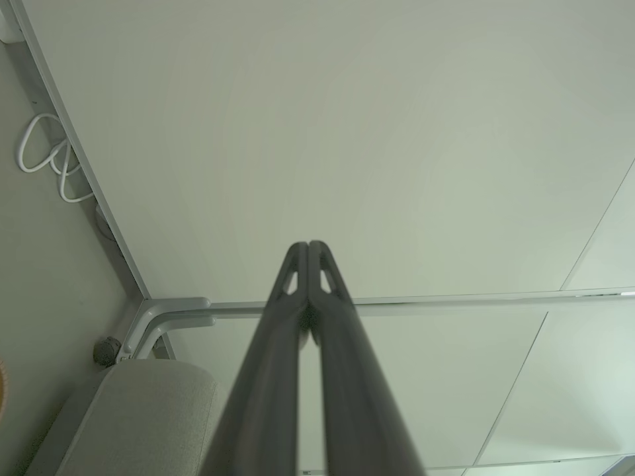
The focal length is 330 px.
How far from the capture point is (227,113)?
614mm

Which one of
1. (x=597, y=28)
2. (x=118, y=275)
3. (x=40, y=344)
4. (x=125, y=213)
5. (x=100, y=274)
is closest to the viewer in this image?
(x=597, y=28)

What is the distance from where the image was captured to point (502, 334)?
39.74 inches

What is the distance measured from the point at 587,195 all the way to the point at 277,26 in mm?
772

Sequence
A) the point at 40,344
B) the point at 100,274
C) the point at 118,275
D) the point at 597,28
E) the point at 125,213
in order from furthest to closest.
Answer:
1. the point at 118,275
2. the point at 100,274
3. the point at 125,213
4. the point at 40,344
5. the point at 597,28

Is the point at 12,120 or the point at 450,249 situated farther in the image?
the point at 450,249

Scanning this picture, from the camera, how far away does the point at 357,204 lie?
0.745m

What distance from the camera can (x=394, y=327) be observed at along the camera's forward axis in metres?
0.991

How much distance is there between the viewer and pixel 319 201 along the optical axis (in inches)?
29.08

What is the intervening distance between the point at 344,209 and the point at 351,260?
0.158 metres

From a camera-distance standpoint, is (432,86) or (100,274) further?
(100,274)

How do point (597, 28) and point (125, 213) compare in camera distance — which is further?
point (125, 213)

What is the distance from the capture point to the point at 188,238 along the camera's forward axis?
0.795 metres

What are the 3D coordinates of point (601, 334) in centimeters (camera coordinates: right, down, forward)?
(90.9, 31.1, 101.1)

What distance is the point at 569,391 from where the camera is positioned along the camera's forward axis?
1.207 metres

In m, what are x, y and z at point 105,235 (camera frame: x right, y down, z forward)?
(-0.557, -0.006, 0.843)

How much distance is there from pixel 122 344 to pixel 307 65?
34.22 inches

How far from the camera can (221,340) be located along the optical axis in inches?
40.90

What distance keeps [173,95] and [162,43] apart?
0.286ft

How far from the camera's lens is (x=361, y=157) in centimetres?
67.4

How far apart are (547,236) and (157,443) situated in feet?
3.146

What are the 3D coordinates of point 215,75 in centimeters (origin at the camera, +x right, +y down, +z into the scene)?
(-18.3, -29.4, 57.3)

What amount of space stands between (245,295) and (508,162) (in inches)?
28.86
